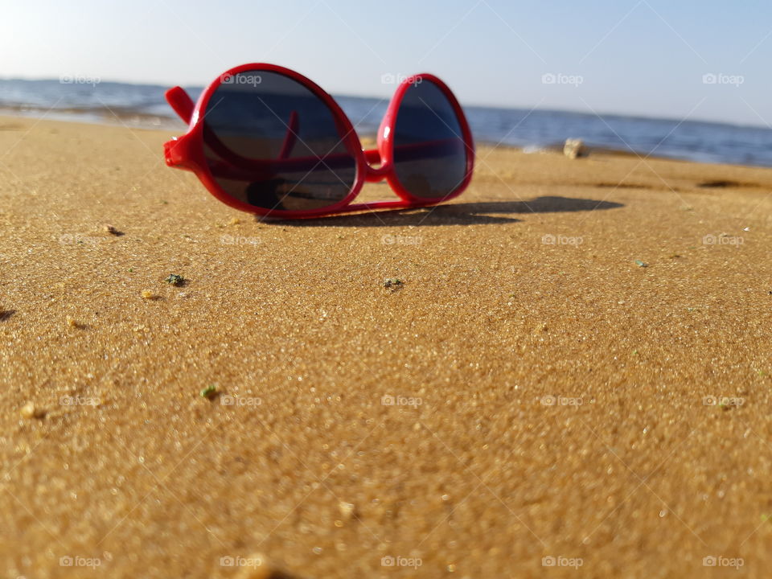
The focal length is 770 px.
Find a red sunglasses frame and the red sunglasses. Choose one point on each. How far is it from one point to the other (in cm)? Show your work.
Red sunglasses frame: at (364, 159), depth ≈ 31.0 cm
Red sunglasses: at (318, 144), depth ≈ 30.0 cm
Difference in the image plane ≈ 1.8 cm
Depth difference = 31.0 - 30.0 = 1.0 cm
Distance = sqrt(difference in the image plane^2 + depth difference^2) = sqrt(1.8^2 + 1.0^2) = 2.1 cm
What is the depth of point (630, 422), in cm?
17.5
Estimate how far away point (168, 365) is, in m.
0.186
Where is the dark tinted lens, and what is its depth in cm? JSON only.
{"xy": [276, 143], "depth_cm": 29.2}
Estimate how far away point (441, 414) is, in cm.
17.6
